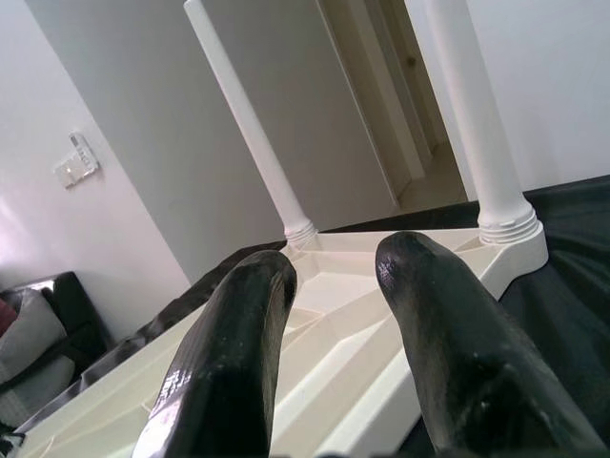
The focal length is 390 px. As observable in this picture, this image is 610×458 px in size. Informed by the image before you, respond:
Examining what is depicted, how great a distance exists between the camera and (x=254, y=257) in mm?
93

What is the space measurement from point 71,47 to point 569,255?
1039 millimetres

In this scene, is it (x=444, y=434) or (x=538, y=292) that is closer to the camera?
(x=444, y=434)

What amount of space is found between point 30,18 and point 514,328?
45.66 inches

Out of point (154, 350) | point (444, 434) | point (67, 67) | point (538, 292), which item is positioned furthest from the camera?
point (67, 67)

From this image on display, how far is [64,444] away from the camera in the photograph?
15.18 inches

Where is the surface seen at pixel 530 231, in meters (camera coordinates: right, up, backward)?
(0.199, -0.007, -0.342)

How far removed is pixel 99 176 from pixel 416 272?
3.556 feet

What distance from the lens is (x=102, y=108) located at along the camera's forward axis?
3.019 feet

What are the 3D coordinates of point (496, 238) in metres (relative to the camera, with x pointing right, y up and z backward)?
(0.172, -0.013, -0.350)

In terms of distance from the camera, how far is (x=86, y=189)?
1056mm

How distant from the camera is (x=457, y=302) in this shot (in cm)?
6.9

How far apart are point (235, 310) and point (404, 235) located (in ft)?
0.15

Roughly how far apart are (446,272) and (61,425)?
19.37 inches

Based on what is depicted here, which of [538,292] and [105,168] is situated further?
[105,168]

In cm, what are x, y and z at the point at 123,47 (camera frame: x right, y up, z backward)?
(-45.8, 44.5, -97.5)

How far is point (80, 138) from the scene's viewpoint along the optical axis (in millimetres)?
977

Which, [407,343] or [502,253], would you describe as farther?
[502,253]

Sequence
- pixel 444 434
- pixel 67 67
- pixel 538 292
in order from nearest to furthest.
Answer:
pixel 444 434 → pixel 538 292 → pixel 67 67

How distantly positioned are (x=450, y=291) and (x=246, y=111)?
55.8 cm

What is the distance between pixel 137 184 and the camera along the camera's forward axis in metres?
0.96

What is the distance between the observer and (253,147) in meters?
0.59

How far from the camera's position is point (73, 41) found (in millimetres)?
894
